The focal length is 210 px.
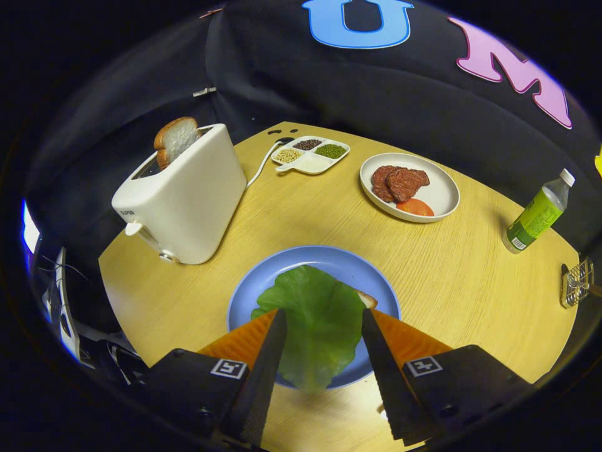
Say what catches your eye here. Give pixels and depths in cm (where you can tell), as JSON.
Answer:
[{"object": "bread", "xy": [367, 299]}, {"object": "blue plate", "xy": [245, 295], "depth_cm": 23.4}]

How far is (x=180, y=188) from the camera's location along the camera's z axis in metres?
0.220

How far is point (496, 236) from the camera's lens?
0.260 m

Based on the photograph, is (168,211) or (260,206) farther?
(260,206)

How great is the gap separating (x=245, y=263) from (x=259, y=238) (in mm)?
52

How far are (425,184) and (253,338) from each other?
418 mm

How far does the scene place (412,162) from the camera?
0.398 meters

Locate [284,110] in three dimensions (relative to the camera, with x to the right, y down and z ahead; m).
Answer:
(-0.081, -0.523, 0.696)

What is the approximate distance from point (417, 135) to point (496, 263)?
42.9 centimetres

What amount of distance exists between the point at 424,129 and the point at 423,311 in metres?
0.510

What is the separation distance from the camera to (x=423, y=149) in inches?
18.43

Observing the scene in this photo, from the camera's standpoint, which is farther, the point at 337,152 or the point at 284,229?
the point at 337,152

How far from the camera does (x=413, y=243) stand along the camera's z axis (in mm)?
281

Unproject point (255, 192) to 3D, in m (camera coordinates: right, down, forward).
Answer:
(-0.093, -0.078, 0.407)

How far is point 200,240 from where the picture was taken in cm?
27.1

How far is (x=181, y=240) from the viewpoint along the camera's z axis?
0.804 ft

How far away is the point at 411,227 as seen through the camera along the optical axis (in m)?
0.303

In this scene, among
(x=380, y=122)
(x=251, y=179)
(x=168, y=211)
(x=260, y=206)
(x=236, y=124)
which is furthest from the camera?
(x=236, y=124)
